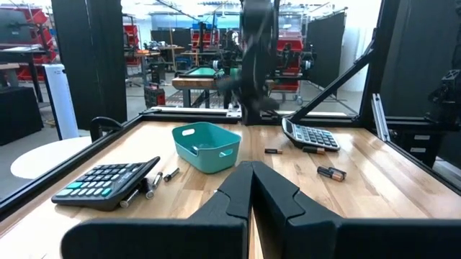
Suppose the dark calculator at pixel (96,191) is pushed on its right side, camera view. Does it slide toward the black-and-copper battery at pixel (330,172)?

No

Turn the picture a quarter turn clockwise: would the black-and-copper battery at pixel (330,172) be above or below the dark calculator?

Below

